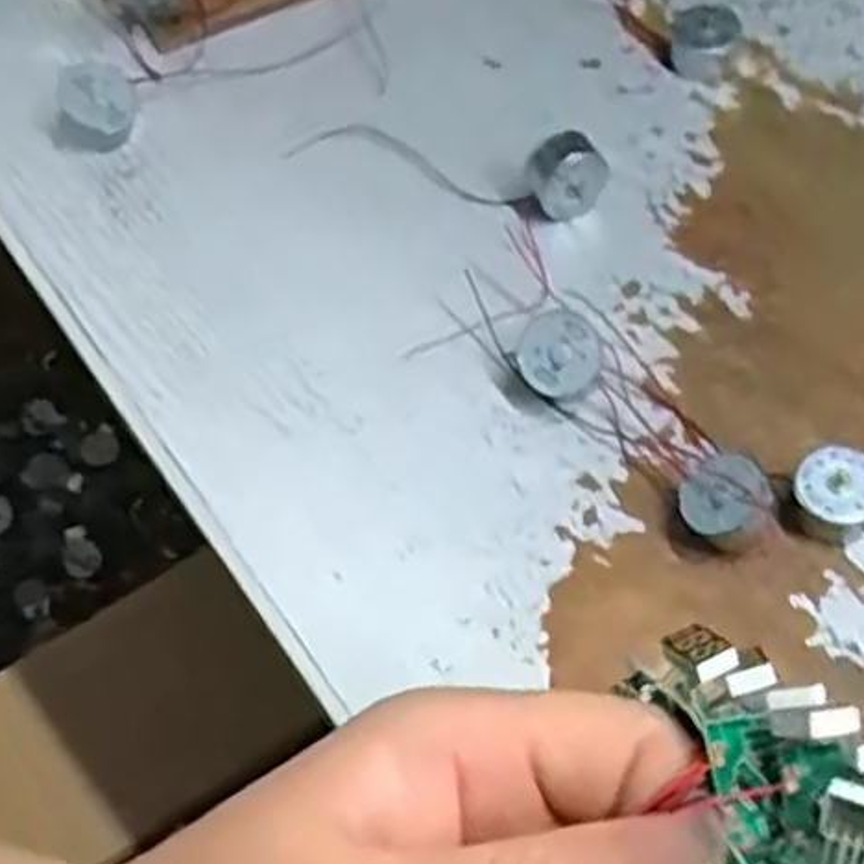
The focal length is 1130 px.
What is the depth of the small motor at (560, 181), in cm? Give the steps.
Edges: (580, 131), (550, 222)
True span ≈ 3.0 cm
Span in the image = √((580 - 550)² + (222 - 131)²) = 96 px
Depth = focal length × true span / span in the image = 1130 × 3.0 / 96 = 35.3 cm
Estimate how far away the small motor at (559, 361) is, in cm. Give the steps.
Edges: (559, 307), (559, 404)
True span ≈ 2.8 cm
Span in the image = 404 - 307 = 97 px
Depth = focal length × true span / span in the image = 1130 × 2.8 / 97 = 32.6 cm
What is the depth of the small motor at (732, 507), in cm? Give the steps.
Edges: (726, 451), (726, 552)
True span ≈ 2.7 cm
Span in the image = 552 - 451 = 101 px
Depth = focal length × true span / span in the image = 1130 × 2.7 / 101 = 30.2 cm
